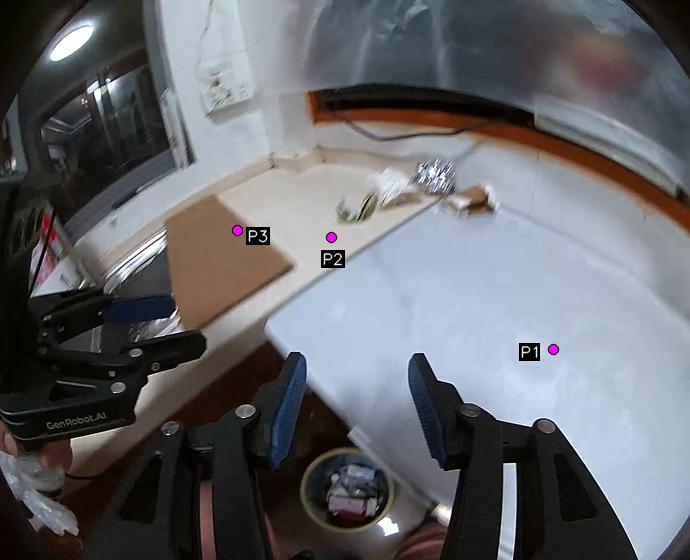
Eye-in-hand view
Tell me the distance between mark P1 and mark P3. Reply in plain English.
Roughly 0.529 m.
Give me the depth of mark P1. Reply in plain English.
Depth: 0.216 m.
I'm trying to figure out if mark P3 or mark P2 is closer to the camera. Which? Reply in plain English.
Mark P2 is nearer.
